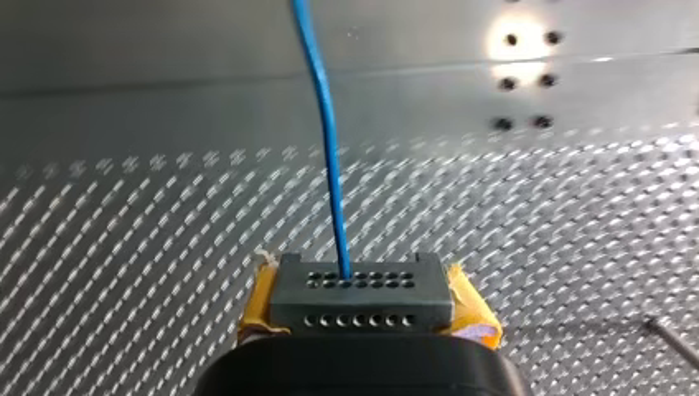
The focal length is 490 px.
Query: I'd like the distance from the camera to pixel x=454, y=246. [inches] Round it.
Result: roughly 16 inches
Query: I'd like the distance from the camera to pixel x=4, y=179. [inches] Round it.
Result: roughly 15 inches
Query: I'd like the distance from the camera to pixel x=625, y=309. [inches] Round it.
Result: roughly 18 inches
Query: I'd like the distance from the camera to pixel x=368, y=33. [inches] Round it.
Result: roughly 14 inches
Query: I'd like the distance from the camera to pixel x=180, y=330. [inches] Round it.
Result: roughly 17 inches
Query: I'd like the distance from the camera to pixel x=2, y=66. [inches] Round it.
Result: roughly 14 inches
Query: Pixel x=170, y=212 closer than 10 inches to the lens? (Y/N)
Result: N
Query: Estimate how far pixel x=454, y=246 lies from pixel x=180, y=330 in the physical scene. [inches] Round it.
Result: roughly 10 inches
